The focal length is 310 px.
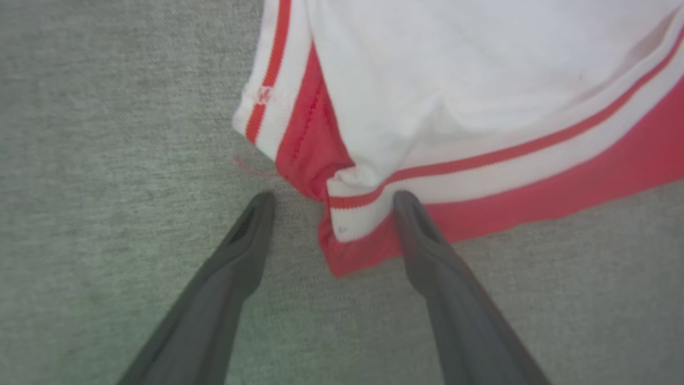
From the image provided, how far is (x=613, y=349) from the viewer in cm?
11.6

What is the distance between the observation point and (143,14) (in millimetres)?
89

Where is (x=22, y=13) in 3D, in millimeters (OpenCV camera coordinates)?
(-98, -54, 87)

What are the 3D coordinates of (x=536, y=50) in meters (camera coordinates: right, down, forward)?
(0.063, -0.046, 0.095)

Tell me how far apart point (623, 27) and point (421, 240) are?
103mm

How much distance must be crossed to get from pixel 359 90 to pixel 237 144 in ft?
0.132

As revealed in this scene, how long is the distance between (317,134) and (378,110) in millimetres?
20

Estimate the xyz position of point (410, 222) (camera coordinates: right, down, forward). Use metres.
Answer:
(0.019, 0.008, 0.087)

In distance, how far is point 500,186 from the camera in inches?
3.93

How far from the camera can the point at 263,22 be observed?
0.091 meters

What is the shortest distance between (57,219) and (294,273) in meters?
0.073

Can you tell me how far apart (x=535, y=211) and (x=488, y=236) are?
0.018 meters

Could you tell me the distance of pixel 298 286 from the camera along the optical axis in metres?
0.100

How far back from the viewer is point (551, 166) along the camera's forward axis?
9.9cm

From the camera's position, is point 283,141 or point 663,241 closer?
point 283,141

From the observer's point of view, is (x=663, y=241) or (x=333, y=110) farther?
(x=663, y=241)

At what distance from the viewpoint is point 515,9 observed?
0.308 ft

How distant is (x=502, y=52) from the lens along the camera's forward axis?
9.4 cm

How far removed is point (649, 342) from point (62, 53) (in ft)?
0.767

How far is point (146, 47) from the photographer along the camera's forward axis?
0.090m
